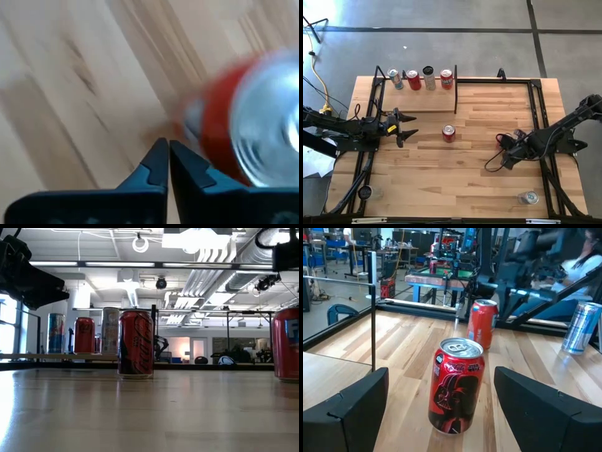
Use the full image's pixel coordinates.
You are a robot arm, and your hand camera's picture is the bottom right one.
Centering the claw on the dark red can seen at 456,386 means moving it 26 mm to the right and 75 mm down.
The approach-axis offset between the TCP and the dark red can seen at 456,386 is 109 mm.
